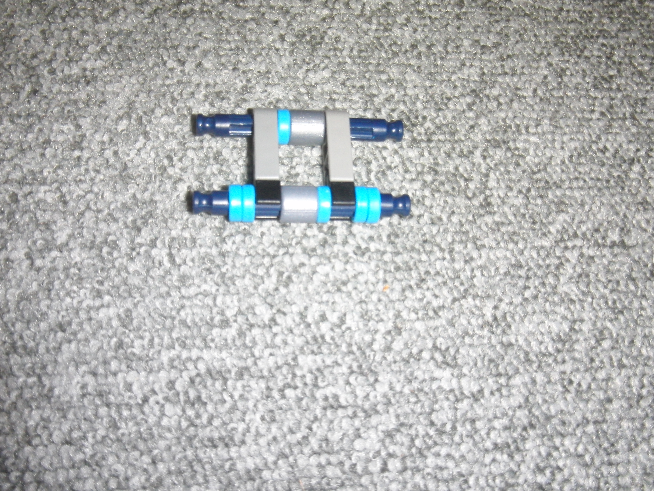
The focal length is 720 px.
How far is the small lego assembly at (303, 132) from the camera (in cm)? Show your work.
Opposite edges: (191, 194), (409, 198)
Real span ≈ 5.6 cm
Span in pixels = √((409 - 191)² + (198 - 194)²) = 218 px
Depth = focal length × real span / span in pixels = 720 × 5.6 / 218 = 18.5 cm
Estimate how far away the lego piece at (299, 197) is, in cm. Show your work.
Opposite edges: (192, 193), (409, 199)
Real span ≈ 5.6 cm
Span in pixels = √((409 - 192)² + (199 - 193)²) = 217 px
Depth = focal length × real span / span in pixels = 720 × 5.6 / 217 = 18.6 cm
